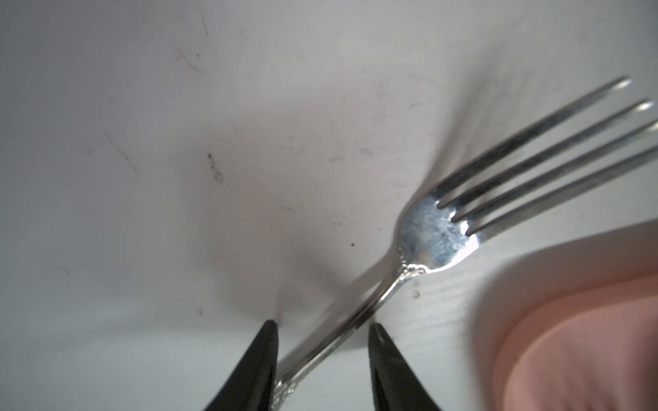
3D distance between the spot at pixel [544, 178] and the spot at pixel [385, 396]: 8.8 centimeters
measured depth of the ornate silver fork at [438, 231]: 8.6 centimeters
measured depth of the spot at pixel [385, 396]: 7.7 centimeters
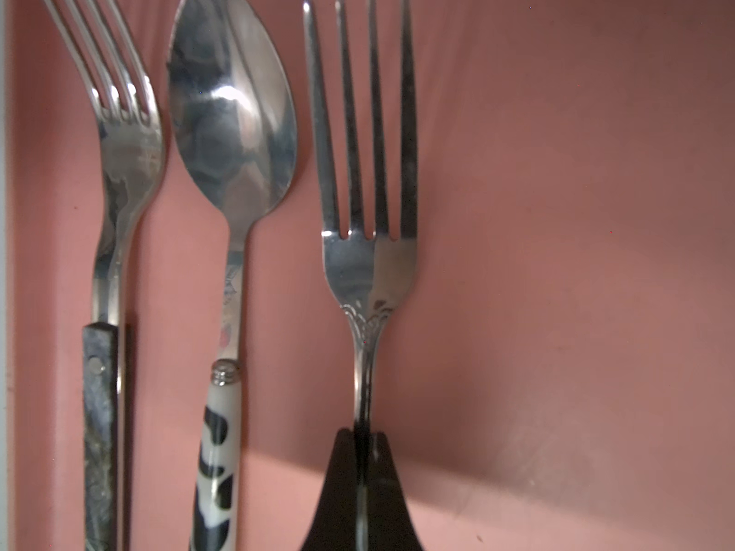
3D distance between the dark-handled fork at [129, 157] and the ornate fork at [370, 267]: 8.6 centimeters
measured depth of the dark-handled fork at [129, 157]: 9.8 centimeters
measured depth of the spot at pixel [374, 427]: 9.9 centimeters
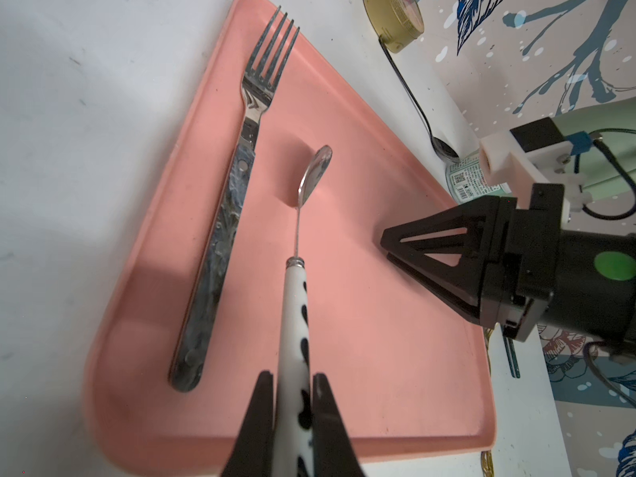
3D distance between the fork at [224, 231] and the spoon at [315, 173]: 7.6 centimeters
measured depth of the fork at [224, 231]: 12.7 centimeters
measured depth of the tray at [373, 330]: 20.8 centimeters
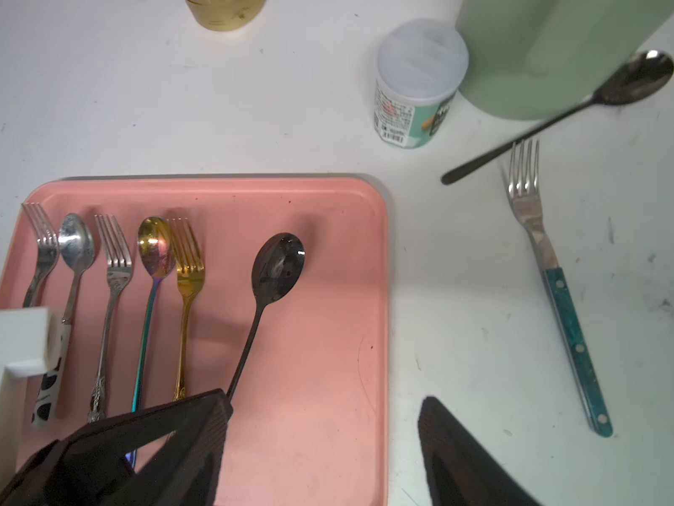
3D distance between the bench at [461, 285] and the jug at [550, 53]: 16.2 centimeters
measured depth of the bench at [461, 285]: 25.0 centimeters
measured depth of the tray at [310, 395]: 23.6 centimeters
